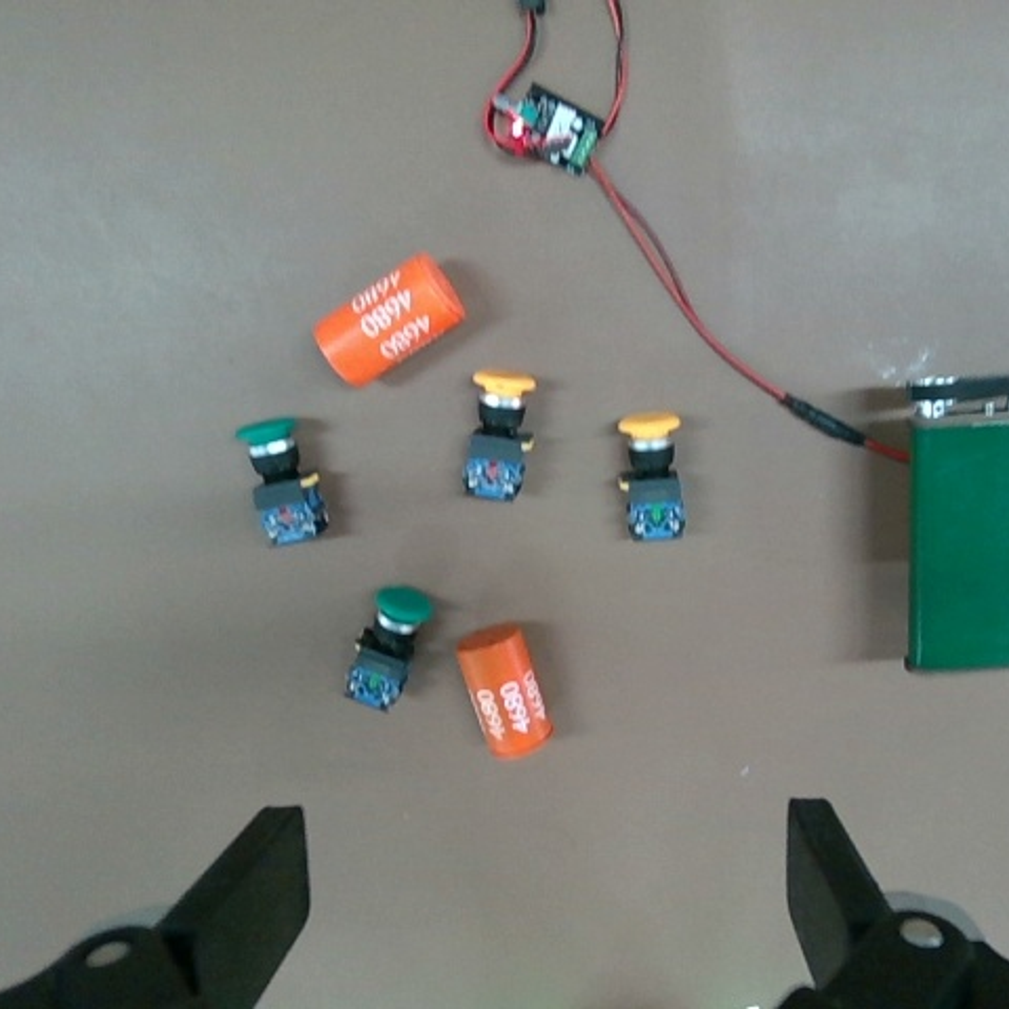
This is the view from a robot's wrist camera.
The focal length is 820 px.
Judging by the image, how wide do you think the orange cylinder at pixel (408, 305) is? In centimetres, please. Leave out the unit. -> 4.5
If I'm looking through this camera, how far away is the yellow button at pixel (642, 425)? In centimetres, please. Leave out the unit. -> 50.4
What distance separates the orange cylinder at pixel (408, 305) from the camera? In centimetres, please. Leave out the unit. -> 47.5
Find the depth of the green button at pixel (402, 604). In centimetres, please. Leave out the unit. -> 53.8
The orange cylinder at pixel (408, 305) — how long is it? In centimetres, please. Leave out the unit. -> 8.5
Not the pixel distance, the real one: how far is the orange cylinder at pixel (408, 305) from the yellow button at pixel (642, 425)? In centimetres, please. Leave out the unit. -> 15.6
